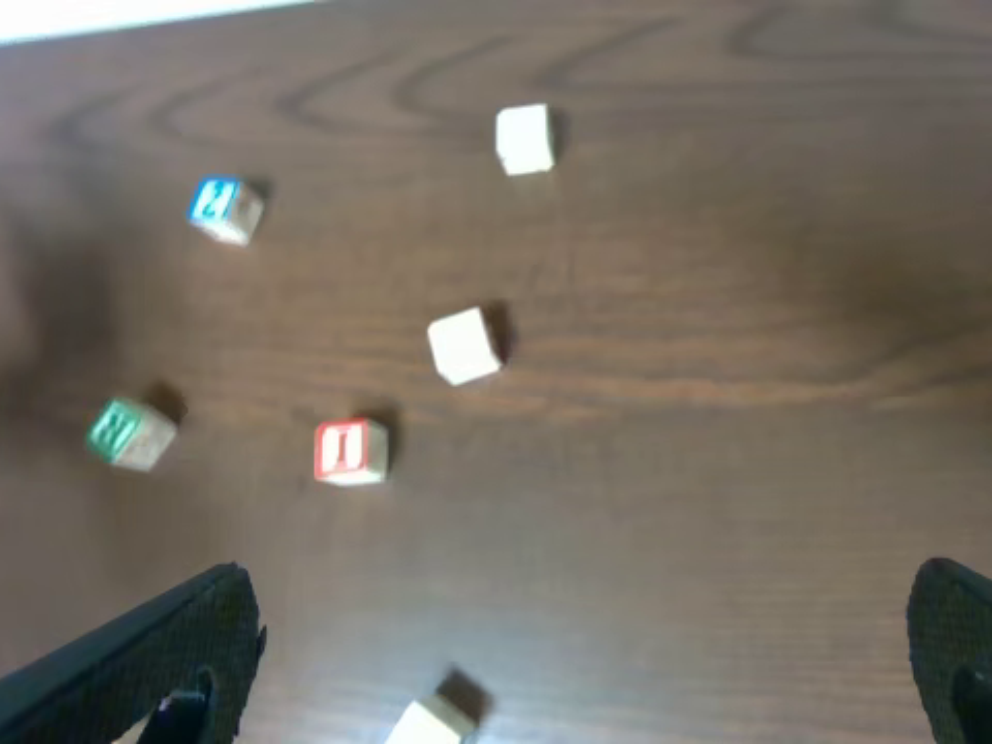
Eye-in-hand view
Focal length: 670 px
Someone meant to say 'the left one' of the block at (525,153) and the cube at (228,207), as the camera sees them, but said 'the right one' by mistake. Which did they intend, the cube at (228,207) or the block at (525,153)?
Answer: the cube
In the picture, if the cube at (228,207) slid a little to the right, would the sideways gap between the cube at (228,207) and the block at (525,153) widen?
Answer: no
